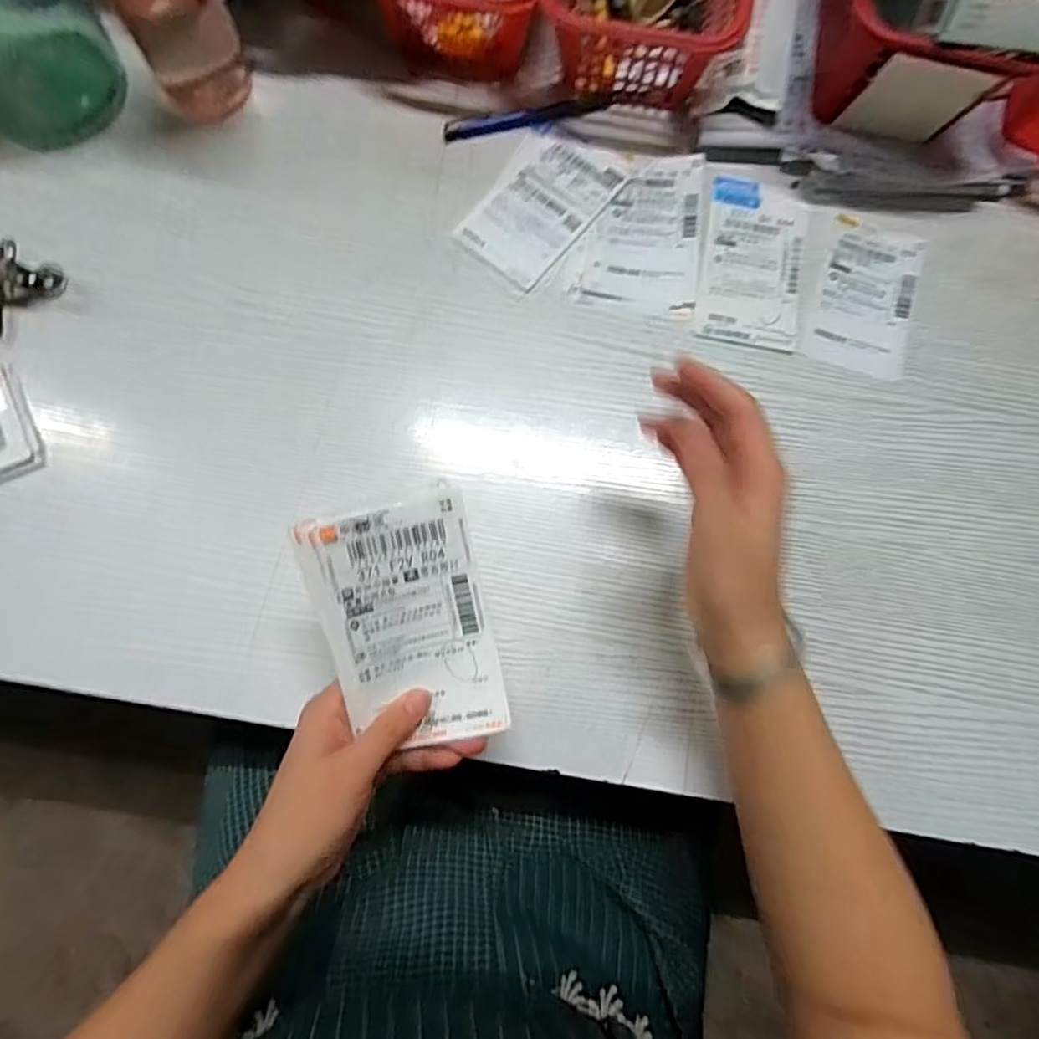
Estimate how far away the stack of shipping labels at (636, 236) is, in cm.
46.1
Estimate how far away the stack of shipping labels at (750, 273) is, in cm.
46.3
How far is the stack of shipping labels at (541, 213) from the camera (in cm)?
46.4
